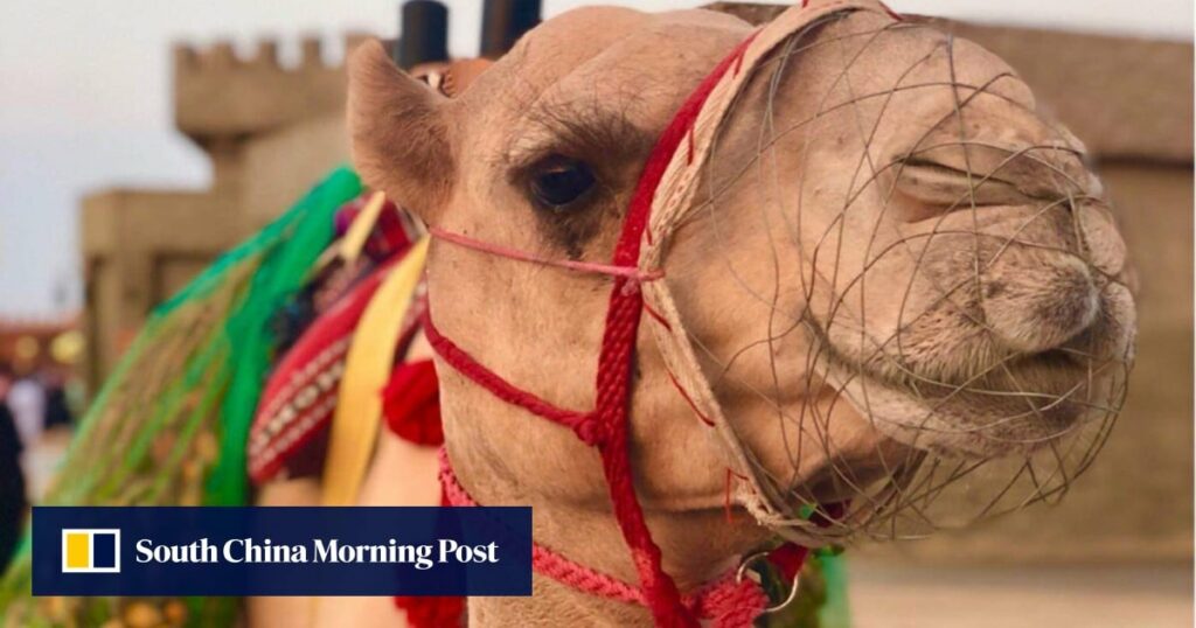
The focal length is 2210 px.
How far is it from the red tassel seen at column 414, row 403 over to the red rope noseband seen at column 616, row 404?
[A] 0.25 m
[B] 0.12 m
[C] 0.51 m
[C] 0.51 m
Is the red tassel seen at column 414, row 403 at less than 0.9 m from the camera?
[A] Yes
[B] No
[B] No
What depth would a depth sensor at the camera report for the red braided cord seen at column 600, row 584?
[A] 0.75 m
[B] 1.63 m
[B] 1.63 m
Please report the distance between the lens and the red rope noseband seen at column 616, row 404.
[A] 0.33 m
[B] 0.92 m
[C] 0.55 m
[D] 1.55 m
[D] 1.55 m
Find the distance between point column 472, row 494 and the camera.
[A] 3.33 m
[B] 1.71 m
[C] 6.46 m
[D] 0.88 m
[B] 1.71 m
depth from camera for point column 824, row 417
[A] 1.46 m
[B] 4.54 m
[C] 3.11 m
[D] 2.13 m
[A] 1.46 m
